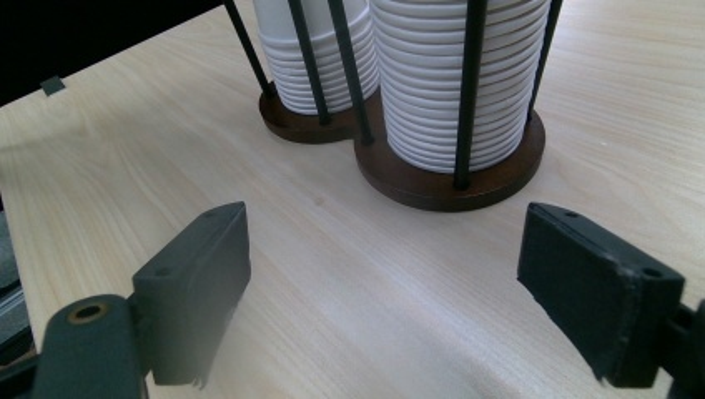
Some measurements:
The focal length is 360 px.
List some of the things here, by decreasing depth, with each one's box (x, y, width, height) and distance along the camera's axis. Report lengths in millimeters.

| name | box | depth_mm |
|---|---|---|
| white paper cup | [278, 73, 101, 42] | 236 |
| white paper cup | [269, 48, 108, 35] | 234 |
| white paper cup | [279, 60, 100, 41] | 228 |
| white paper cup | [268, 35, 108, 40] | 227 |
| white paper cup | [259, 7, 113, 46] | 218 |
| white paper cup | [261, 13, 113, 49] | 213 |
| wooden cup holder | [259, 90, 286, 121] | 186 |

